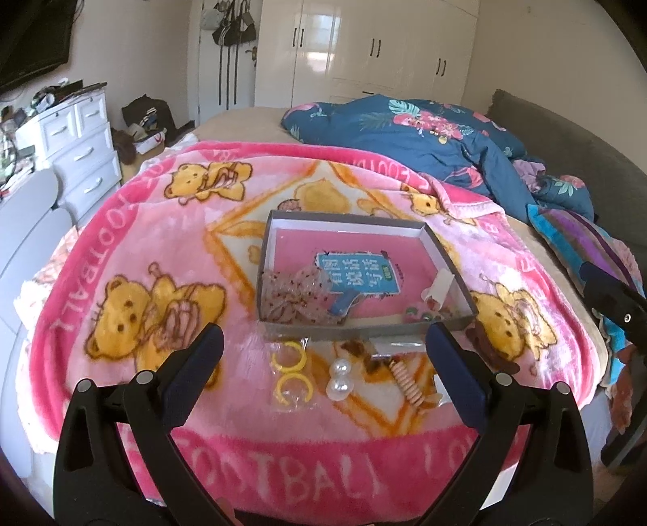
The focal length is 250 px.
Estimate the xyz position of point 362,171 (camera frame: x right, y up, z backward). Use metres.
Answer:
(0.101, 0.222, -0.611)

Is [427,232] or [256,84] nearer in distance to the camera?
[427,232]

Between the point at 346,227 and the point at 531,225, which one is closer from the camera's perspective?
the point at 346,227

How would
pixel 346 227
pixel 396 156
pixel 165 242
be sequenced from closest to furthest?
pixel 165 242, pixel 346 227, pixel 396 156

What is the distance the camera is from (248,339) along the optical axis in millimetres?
276

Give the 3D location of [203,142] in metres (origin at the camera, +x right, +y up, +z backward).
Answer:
(-0.365, 0.350, -0.636)

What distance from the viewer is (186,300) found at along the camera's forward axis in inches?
11.71

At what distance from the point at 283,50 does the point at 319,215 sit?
8.123ft

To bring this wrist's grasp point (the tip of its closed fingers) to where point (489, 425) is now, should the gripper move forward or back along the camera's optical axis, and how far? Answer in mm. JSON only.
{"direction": "back", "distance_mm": 84}

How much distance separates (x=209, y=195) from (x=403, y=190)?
1.543ft

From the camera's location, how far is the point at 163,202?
0.41m

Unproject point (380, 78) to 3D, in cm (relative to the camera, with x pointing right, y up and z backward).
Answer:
(61.3, 191.6, -210.7)

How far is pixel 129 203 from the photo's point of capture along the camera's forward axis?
38.0cm

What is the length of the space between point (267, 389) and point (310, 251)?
0.23 metres

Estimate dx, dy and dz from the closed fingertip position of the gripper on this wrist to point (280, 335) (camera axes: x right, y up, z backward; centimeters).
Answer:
(-4.8, -5.2, -13.8)

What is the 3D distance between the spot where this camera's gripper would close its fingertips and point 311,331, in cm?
14.5

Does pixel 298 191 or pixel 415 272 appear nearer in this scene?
pixel 415 272

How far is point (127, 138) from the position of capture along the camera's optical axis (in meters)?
1.07

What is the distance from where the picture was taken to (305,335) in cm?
27.1

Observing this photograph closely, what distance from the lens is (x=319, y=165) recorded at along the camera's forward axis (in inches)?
24.13

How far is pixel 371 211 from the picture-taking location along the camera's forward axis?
528mm

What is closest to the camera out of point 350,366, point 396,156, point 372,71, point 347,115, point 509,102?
point 350,366

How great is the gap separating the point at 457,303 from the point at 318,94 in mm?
2599

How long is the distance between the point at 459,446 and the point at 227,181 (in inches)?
25.77

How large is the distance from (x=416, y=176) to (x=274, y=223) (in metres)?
0.41

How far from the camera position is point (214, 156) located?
1.953 feet

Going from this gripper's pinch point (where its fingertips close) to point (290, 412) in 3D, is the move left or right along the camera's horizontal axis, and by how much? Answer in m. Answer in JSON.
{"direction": "left", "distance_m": 0.033}
